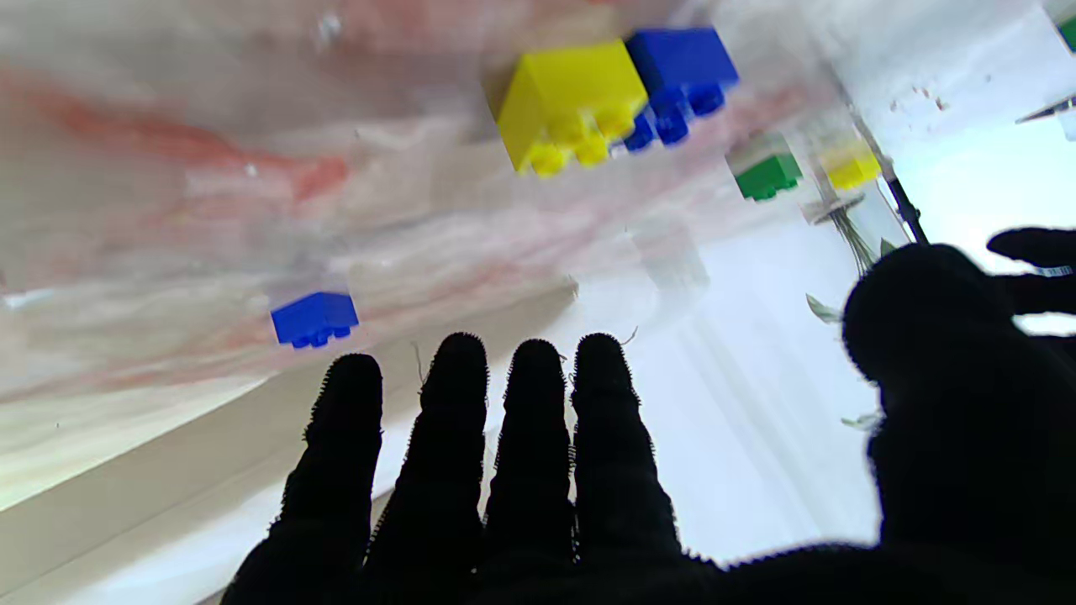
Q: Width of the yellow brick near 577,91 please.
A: 44 millimetres
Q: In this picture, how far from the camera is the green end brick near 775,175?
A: 326 millimetres
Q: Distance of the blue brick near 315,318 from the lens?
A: 247 millimetres
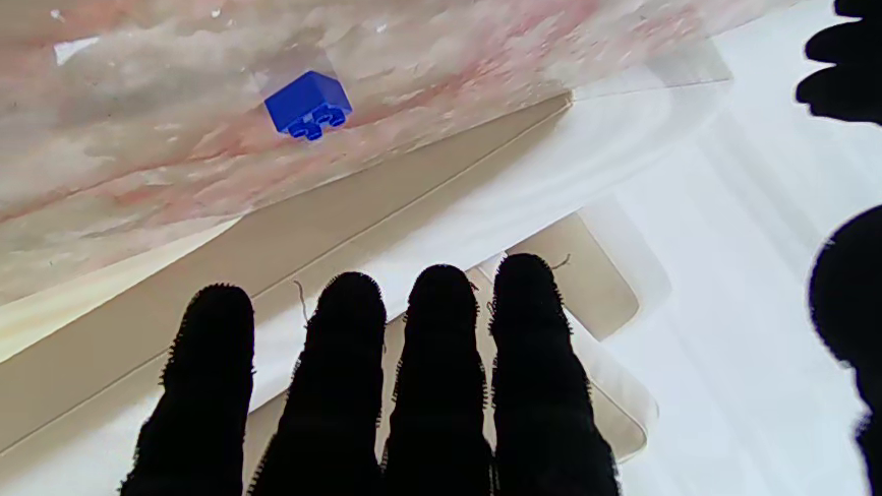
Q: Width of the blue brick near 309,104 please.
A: 28 millimetres
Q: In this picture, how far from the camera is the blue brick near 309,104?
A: 281 millimetres
